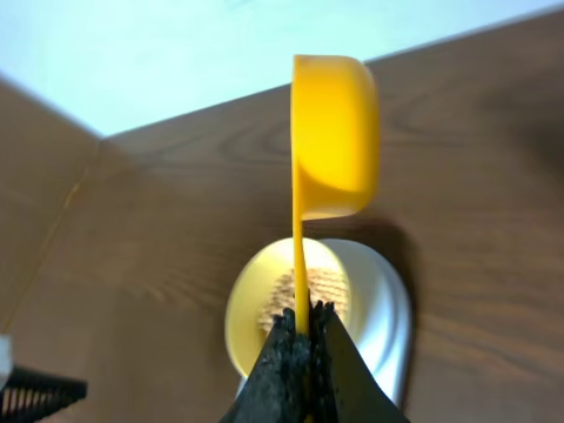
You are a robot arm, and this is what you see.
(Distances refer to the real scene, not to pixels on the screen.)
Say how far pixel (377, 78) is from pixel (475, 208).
About 22.3 centimeters

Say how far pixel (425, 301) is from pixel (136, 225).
About 52.0 centimeters

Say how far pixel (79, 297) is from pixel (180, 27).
About 48.7 centimeters

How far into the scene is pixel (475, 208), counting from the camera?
About 32.7 centimeters

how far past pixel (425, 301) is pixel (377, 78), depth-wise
About 15.2 centimeters

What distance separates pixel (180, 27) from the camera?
About 53.7 centimeters

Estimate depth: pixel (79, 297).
About 68.5 centimeters

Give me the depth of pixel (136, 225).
About 67.5 centimeters

